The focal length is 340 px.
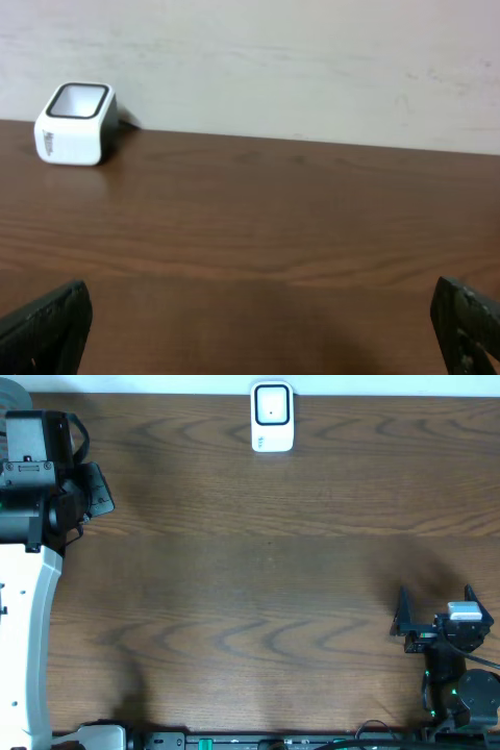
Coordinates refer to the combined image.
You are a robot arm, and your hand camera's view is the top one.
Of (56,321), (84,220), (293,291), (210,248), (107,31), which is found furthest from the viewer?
(107,31)

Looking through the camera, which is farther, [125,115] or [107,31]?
[125,115]

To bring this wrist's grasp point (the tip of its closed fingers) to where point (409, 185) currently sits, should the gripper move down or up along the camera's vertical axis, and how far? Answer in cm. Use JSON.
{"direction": "up", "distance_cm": 3.8}

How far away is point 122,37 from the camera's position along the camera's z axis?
21.24 inches

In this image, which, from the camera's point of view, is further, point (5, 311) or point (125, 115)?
point (125, 115)

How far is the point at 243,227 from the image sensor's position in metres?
0.39

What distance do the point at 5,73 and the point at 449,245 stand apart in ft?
2.36

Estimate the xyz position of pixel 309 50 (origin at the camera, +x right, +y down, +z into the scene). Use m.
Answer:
(0.098, -0.223, 0.547)

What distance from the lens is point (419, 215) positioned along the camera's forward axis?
43.9 centimetres

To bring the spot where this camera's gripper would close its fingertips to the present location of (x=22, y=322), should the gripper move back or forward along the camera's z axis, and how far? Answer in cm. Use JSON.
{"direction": "back", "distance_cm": 2.4}

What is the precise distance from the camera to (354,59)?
553 millimetres

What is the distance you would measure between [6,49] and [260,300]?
57.5 centimetres

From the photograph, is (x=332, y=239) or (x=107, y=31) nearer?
(x=332, y=239)

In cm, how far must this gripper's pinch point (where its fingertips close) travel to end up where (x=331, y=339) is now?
21.2

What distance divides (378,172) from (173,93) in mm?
369

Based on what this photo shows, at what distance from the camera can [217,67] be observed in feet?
1.84

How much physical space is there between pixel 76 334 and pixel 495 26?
2.242ft

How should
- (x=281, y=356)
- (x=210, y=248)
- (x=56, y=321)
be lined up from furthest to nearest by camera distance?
(x=210, y=248) → (x=281, y=356) → (x=56, y=321)

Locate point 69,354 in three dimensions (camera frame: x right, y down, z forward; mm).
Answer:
(-46, 43, 86)

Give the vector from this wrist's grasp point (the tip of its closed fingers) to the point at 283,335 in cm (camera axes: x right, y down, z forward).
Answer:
(2.7, 8.7, 18.0)

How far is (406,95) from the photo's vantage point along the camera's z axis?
58.2 centimetres

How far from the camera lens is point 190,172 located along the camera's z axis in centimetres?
49.5

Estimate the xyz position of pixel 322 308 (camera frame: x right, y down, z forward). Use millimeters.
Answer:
(65, 109, 302)

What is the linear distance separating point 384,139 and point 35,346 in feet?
2.10

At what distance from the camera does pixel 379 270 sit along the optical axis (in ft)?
1.15

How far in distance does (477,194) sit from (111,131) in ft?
1.88

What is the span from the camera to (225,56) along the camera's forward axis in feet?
1.81
